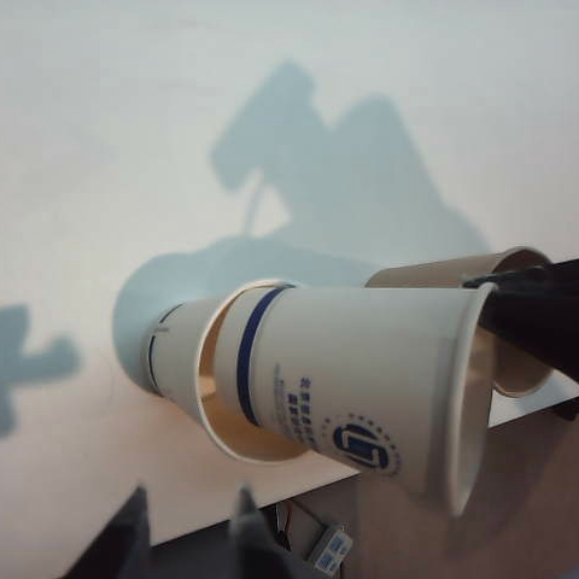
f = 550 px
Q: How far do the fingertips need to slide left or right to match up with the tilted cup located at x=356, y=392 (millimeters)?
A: 40 mm to the right
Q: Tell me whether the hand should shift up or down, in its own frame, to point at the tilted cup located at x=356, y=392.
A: Down
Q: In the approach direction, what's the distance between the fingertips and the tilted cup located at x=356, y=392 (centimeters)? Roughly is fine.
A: 6 cm
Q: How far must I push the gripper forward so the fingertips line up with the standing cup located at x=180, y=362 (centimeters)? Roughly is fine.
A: 12 cm
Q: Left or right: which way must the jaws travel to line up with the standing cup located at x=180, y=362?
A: Left
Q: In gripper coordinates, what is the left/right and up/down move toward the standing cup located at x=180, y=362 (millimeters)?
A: 18 mm to the left, then 54 mm down
